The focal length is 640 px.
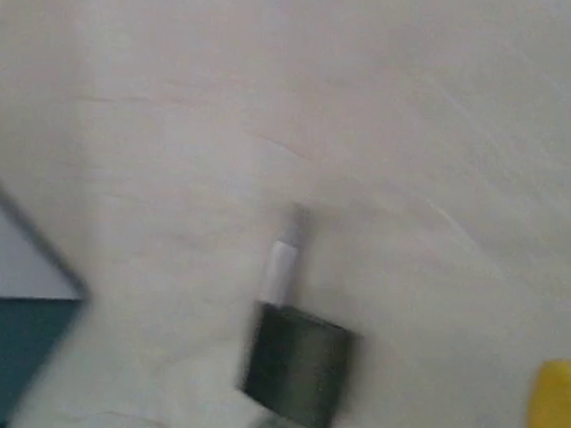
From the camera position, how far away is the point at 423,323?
0.617 feet

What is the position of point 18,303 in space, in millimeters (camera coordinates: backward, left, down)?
(-201, 86, 29)

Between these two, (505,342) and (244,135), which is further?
(244,135)

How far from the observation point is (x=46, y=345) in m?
0.23

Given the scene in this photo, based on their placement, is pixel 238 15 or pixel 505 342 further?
pixel 238 15

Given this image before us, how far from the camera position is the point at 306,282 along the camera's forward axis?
0.20 metres

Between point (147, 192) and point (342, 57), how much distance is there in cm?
8.4

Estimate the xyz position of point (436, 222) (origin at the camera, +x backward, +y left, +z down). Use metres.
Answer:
(-0.189, -0.043, 0.002)

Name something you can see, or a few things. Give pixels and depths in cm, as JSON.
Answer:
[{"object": "padlock", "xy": [298, 365], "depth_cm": 18.9}]

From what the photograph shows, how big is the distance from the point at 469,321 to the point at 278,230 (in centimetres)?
6.2

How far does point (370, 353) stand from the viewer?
0.19 m

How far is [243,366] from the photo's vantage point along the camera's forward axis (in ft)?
0.68

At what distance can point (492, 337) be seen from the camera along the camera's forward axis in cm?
18.1

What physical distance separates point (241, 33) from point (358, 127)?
0.06m

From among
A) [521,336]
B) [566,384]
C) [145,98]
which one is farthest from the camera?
[145,98]

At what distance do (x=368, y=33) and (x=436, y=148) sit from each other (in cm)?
4.3

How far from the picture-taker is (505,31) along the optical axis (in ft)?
0.61

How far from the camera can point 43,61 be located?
0.26 m
